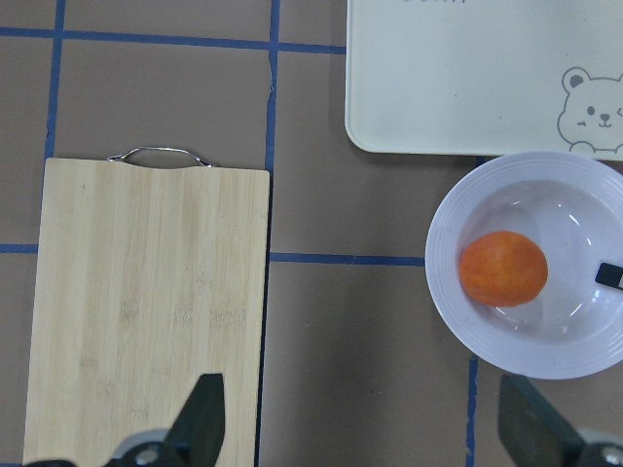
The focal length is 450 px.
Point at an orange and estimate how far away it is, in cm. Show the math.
Pixel: (502, 267)
Edges: (458, 268), (547, 268)
Apparent size = 547 - 458 = 89 px
True size ~ 9.2 cm
Distance from the camera = focal length * true size / apparent size = 450 * 9.2 / 89 = 46.5 cm
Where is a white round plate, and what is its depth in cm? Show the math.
Pixel: (559, 198)
Edges: (425, 266), (599, 266)
Apparent size = 599 - 425 = 174 px
True size ~ 19.8 cm
Distance from the camera = focal length * true size / apparent size = 450 * 19.8 / 174 = 51.2 cm
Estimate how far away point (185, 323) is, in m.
0.488
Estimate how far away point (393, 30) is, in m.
0.521
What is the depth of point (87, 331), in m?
0.483
